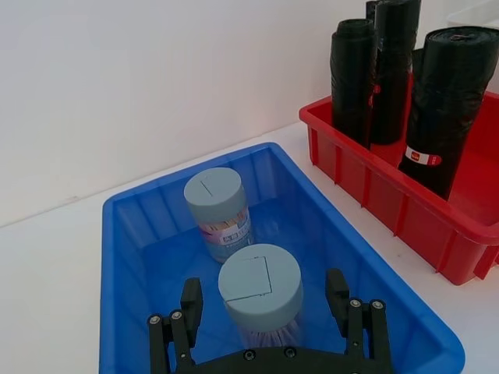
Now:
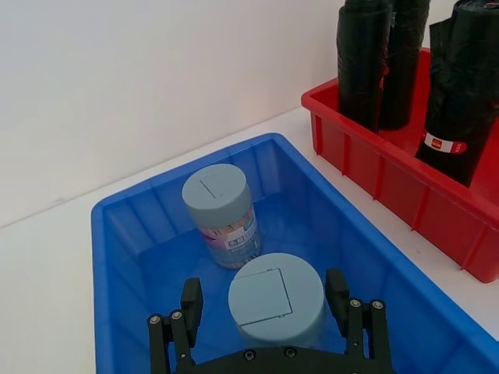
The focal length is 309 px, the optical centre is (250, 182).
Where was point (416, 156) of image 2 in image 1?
[399, 168]
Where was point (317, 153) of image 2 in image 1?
[313, 164]
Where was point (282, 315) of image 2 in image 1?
[263, 294]
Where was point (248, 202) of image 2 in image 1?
[242, 202]
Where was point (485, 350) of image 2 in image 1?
[433, 329]
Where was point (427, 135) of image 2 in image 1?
[407, 148]
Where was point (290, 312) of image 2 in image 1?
[270, 291]
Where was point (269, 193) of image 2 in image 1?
[265, 198]
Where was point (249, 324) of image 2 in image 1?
[234, 300]
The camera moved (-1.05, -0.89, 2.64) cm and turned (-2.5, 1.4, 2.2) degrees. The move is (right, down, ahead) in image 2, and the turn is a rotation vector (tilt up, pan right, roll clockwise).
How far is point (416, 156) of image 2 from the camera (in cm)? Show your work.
Match in image 1: (399, 168)
Lens distortion: small
Without the rotation = (399, 168) rotated by (2.5, -1.4, -2.2) degrees = (389, 149)
Parallax in x = 389 - 416 = -27 px
Pixels from centre = 389 - 250 = 139 px
Depth = (focal length * move right - pixels from centre * move ahead) / parallax = (309 * (-1.05) - 139 * 2.64) / (-27) = (-324.45 - 366.96) / (-27) = -691.41 / (-27) = 25.6 cm
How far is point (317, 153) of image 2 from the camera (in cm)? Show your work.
Match in image 1: (313, 164)
Lens distortion: small
Without the rotation = (313, 164) rotated by (2.5, -1.4, -2.2) degrees = (304, 148)
Parallax in x = 304 - 317 = -13 px
Pixels from centre = 304 - 250 = 54 px
Depth = (focal length * move right - pixels from centre * move ahead) / parallax = (309 * (-1.05) - 54 * 2.64) / (-13) = (-324.45 - 142.56) / (-13) = -467.01 / (-13) = 35.9 cm
